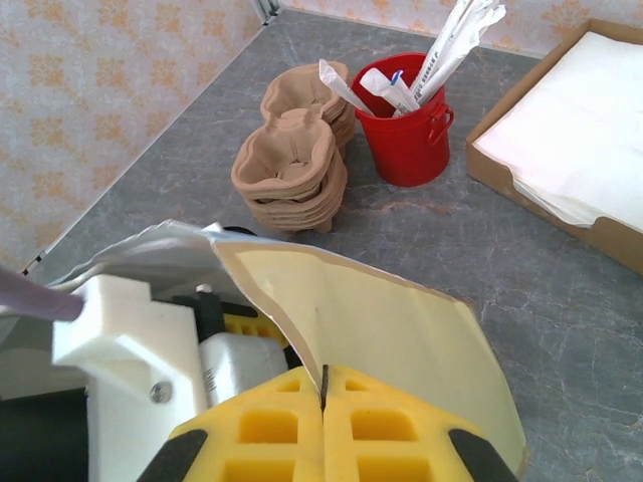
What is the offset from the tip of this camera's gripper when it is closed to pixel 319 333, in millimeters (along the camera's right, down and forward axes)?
(-2, -10, 12)

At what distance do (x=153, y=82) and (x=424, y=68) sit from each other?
56.6 cm

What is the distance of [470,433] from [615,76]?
0.477m

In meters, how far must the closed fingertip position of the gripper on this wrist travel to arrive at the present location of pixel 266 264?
0.035

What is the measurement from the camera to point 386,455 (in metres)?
0.058

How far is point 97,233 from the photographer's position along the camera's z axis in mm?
622

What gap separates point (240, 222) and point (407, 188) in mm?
225

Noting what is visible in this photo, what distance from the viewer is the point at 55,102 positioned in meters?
0.629

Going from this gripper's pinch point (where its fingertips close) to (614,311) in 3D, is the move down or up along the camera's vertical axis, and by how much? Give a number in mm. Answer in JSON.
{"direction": "down", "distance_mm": 30}

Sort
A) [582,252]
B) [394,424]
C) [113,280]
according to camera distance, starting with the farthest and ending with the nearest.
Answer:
1. [582,252]
2. [113,280]
3. [394,424]

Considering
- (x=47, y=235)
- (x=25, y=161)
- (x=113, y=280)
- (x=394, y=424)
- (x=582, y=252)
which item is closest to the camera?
(x=394, y=424)

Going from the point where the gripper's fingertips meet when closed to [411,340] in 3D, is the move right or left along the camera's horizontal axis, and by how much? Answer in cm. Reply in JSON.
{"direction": "right", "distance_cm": 3.3}

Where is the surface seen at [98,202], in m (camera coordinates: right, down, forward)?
(-0.384, -0.060, 0.661)

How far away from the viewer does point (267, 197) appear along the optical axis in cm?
39.1

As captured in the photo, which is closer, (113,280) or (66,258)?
(113,280)

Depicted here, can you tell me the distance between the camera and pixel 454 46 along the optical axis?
1.043 feet

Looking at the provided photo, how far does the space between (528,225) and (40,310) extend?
416mm

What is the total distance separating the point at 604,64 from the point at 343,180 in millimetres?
300

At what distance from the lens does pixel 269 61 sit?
27.17 inches

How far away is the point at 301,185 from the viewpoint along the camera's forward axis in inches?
14.77

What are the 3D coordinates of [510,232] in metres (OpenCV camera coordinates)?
(0.191, -0.005, 0.403)

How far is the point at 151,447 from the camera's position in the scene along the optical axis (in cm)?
10.3

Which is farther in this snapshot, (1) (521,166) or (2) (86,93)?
(2) (86,93)

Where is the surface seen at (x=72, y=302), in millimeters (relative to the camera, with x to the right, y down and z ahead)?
(-61, 16, 94)

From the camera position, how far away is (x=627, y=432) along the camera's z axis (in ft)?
0.982

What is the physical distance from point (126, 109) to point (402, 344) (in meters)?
0.743

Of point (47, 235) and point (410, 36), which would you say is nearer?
point (410, 36)
